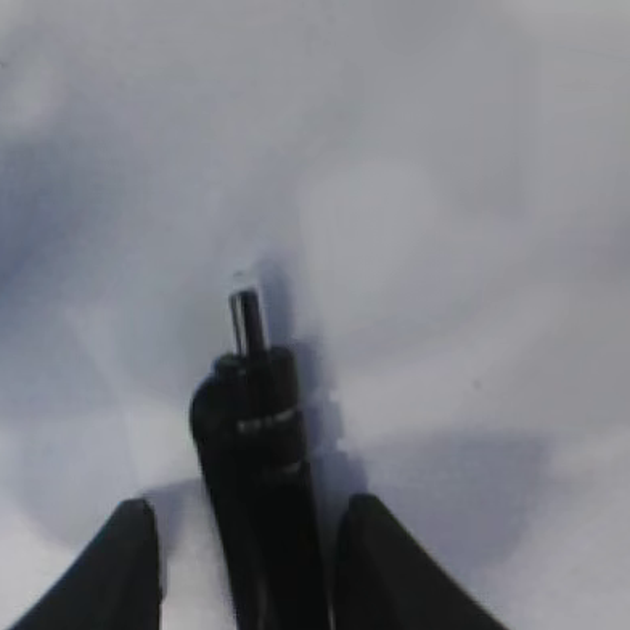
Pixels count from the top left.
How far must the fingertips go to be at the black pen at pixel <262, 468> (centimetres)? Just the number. 1.5
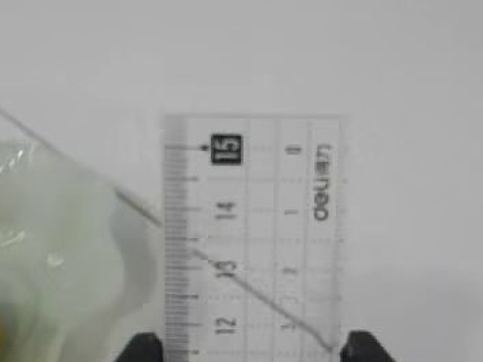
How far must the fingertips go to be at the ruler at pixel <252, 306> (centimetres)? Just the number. 1.1
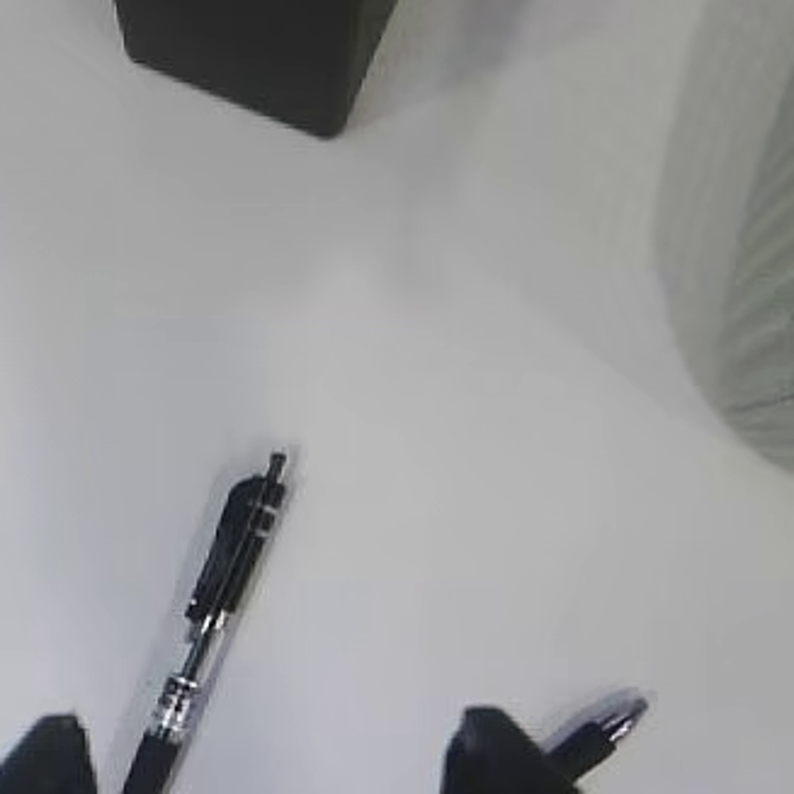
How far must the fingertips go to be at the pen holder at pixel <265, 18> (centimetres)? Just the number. 24.6
